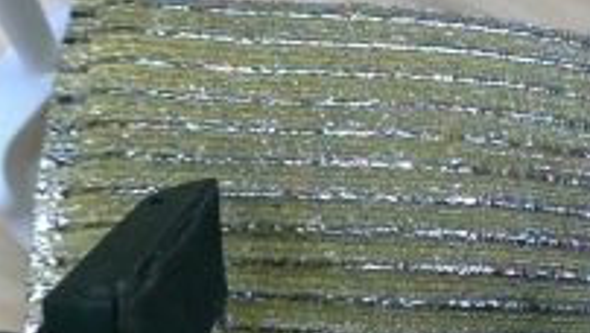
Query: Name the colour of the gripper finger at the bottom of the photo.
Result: Black or very dark
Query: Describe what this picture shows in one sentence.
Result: A close-up of a yellow item with shiny silver stripes, with a dark gripper finger in front of it and part of a white object at the left edge.
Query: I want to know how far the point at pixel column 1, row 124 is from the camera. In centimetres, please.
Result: By my estimate, the point at pixel column 1, row 124 is 13 centimetres from the camera.
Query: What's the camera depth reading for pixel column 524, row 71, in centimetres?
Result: The range from the camera to pixel column 524, row 71 is 13 centimetres.
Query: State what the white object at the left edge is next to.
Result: The white object is next to the left end of the striped item.
